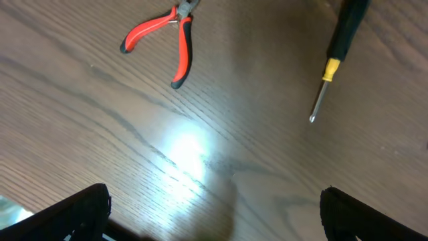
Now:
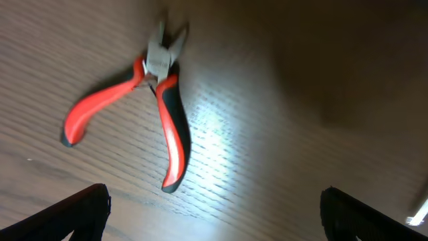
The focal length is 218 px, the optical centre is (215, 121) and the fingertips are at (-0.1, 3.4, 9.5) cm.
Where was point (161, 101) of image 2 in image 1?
[182, 28]
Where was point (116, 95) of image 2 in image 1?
[159, 22]
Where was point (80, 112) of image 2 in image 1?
[137, 31]
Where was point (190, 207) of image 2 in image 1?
[183, 108]
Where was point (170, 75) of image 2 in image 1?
[188, 16]
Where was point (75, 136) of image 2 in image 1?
[129, 45]
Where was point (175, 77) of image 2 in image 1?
[190, 18]
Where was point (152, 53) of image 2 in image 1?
[182, 4]
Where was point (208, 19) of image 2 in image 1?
out of view
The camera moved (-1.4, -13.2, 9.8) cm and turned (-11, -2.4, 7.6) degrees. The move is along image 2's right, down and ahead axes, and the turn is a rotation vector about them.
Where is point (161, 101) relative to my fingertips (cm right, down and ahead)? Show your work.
Match in image 1: (182, 28)
Lens distortion: small
With the camera's turn undone = (182, 28) rotated by (11, 2.4, -7.6) degrees = (172, -20)
Disparity in y = -20 - 101 = -121 px
Pixels from centre = -20 - 121 = -141 px
Depth = (focal length · move down - pixels from centre · move ahead) / disparity = (218 · (-13.2) - (-141) · 9.8) / (-121) = (-2877.6 - (-1381.8)) / (-121) = -1495.8 / (-121) = 12.4 cm
Right of the camera = (x - centre x) · depth / focal length = (161 - 215) · 12.4 / 218 = -3.1 cm
Down from the camera = (y - centre y) · depth / focal length = (101 - 121) · 12.4 / 218 = -1.1 cm
Offset = (right, down, depth) - fingertips = (-3.1, -1.1, 12.4) - (-0.1, 3.4, 9.5) = (-3.0, -4.5, 2.9) cm
Would closing now pinch that exact spot? no
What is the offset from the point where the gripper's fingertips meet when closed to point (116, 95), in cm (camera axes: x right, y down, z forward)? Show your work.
Match in image 1: (159, 22)
Lens distortion: small
With the camera's turn undone = (159, 22) rotated by (11, 2.4, -7.6) degrees = (146, -23)
Disparity in y = -23 - 95 = -118 px
Pixels from centre = -23 - 121 = -144 px
Depth = (focal length · move down - pixels from centre · move ahead) / disparity = (218 · (-13.2) - (-144) · 9.8) / (-118) = (-2877.6 - (-1411.2)) / (-118) = -1466.4 / (-118) = 12.4 cm
Right of the camera = (x - centre x) · depth / focal length = (116 - 215) · 12.4 / 218 = -5.6 cm
Down from the camera = (y - centre y) · depth / focal length = (95 - 121) · 12.4 / 218 = -1.5 cm
Offset = (right, down, depth) - fingertips = (-5.6, -1.5, 12.4) - (-0.1, 3.4, 9.5) = (-5.5, -4.9, 2.9) cm
Would closing now pinch that exact spot? no
